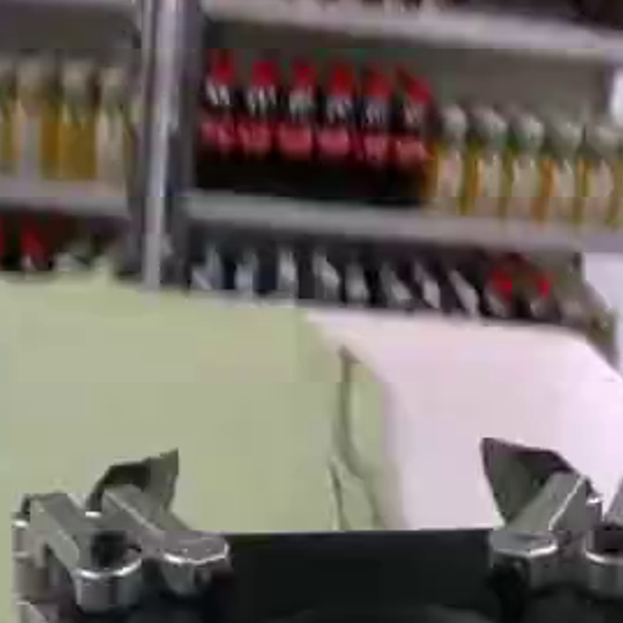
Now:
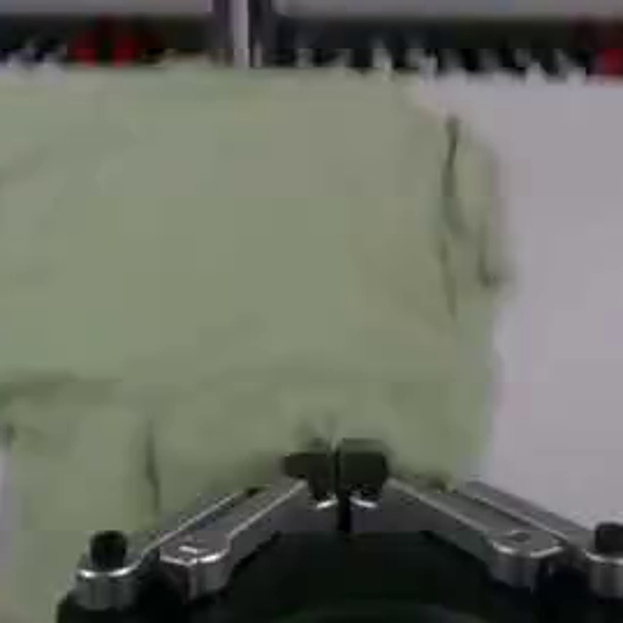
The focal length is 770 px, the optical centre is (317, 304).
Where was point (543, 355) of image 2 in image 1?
hidden
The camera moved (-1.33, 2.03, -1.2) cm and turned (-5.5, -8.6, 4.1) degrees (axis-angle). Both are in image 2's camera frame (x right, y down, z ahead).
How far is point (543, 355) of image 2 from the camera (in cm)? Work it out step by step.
Same point in image 1: hidden, so can't triangulate
Depth ≈ 38.4 cm
